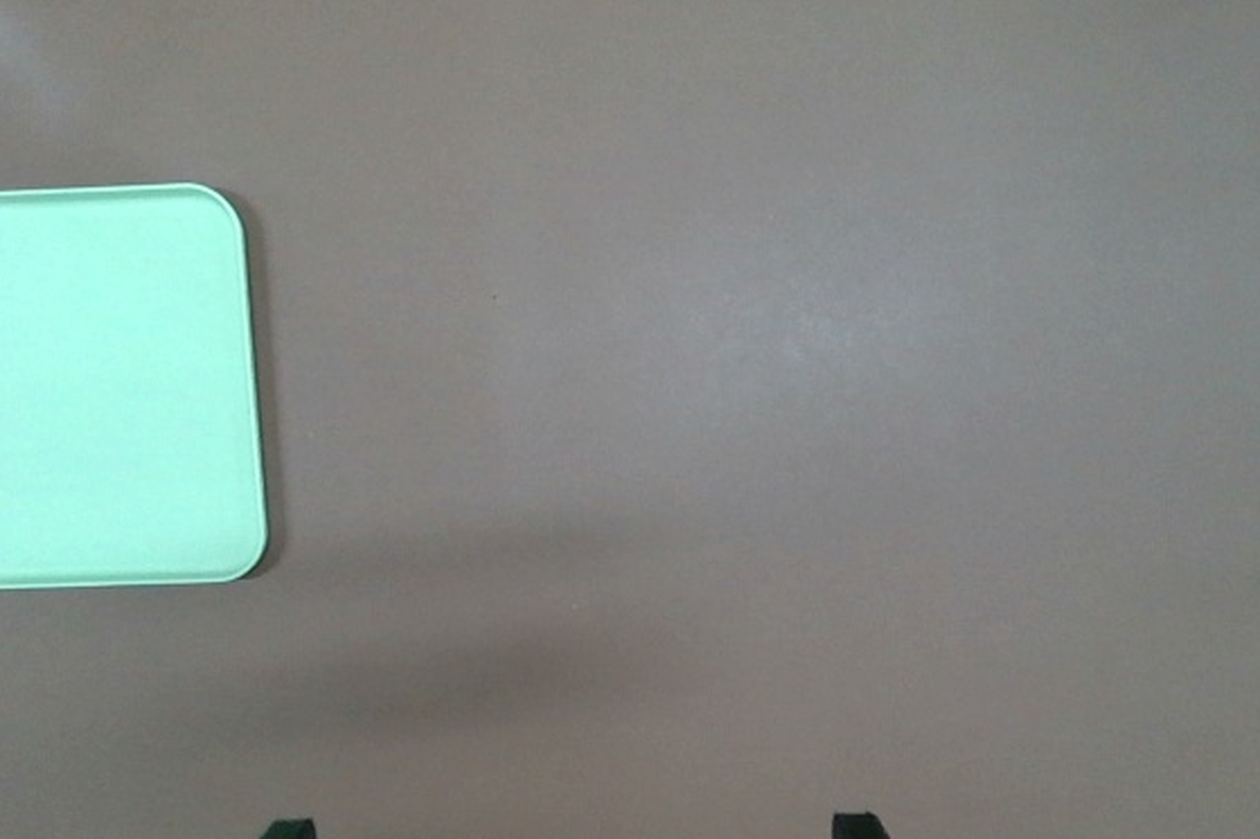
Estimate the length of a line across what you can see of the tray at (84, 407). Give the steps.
Physical size ~ 26.7 cm
Edge pixels: (76, 190), (87, 584)
Size in the image = sqrt((87 - 76)**2 + (584 - 190)**2) = 394 px
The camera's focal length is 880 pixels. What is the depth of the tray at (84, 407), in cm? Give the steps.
Distance from the camera = focal length * physical size / size in the image = 880 * 26.7 / 394 = 59.6 cm
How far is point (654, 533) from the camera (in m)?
0.595
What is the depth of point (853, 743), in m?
0.606
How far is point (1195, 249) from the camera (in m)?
0.567
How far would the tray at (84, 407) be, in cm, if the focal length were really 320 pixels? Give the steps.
Distance from the camera = focal length * physical size / size in the image = 320 * 26.7 / 394 = 21.7 cm
